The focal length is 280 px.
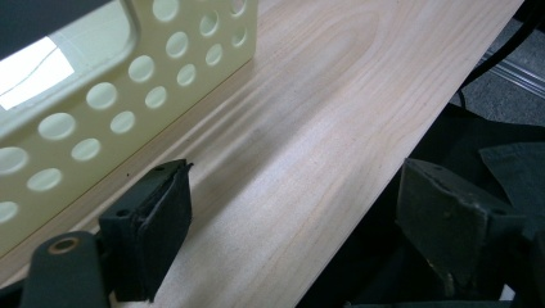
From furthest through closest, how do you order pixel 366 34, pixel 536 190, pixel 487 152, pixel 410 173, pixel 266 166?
1. pixel 487 152
2. pixel 536 190
3. pixel 366 34
4. pixel 266 166
5. pixel 410 173

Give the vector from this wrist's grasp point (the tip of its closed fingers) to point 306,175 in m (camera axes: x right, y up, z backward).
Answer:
(0.005, -0.002, -0.007)

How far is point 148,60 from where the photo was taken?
9.0 cm

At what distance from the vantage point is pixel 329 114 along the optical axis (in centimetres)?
13.4

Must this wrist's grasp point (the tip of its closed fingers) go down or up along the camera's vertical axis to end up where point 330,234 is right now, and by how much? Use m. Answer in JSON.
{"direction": "down", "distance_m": 0.024}

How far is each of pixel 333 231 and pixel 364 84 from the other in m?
0.078

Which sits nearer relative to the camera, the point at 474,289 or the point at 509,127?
the point at 474,289

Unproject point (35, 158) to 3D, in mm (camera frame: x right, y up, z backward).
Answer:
(-71, -1, -82)

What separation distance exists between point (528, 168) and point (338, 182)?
226mm

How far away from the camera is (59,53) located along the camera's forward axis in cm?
14.3

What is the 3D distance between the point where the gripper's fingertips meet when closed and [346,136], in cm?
3.3

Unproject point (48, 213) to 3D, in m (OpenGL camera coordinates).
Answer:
(-0.083, -0.022, -0.102)

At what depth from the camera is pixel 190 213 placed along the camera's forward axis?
0.360 feet

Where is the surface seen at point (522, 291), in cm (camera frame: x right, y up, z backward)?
(5.2, -2.9, -5.8)

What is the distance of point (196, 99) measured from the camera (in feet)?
0.424

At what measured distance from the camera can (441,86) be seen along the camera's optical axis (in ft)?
0.472

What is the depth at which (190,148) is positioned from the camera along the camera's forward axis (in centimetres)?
12.4

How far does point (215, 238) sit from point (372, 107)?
0.095m

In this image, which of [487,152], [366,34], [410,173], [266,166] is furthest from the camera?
[487,152]

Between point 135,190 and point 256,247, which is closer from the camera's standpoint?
point 135,190

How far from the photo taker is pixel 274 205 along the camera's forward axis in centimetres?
11.4

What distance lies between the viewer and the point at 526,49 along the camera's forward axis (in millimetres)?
1289

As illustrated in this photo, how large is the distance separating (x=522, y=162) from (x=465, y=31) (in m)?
0.154

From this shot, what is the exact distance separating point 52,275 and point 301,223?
0.263 ft

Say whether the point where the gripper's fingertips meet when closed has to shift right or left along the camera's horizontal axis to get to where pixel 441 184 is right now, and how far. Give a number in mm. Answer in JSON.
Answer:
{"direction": "right", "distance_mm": 37}

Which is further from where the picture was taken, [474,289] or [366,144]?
[366,144]

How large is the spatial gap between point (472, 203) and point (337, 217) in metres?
0.053
